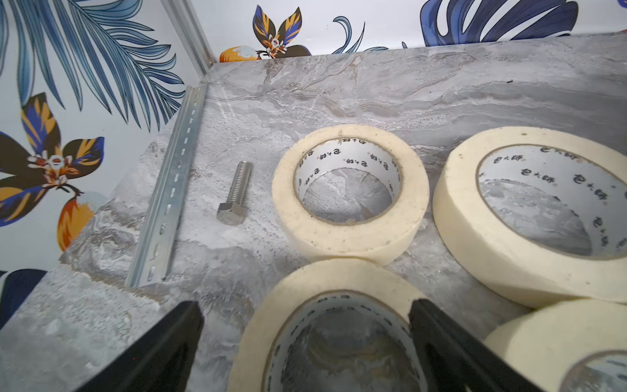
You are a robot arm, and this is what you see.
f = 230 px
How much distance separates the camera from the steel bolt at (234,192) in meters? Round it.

Roughly 0.21 m.

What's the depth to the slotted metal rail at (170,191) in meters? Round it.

It's about 0.24 m away.

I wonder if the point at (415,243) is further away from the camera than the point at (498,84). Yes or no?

No

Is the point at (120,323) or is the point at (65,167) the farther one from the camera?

I think the point at (65,167).

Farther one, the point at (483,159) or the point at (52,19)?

The point at (52,19) is farther.

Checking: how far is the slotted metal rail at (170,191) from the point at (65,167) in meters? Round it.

Just about 0.13 m.

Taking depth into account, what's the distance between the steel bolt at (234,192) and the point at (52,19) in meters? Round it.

~0.27 m

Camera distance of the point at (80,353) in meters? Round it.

Its depth is about 0.16 m.

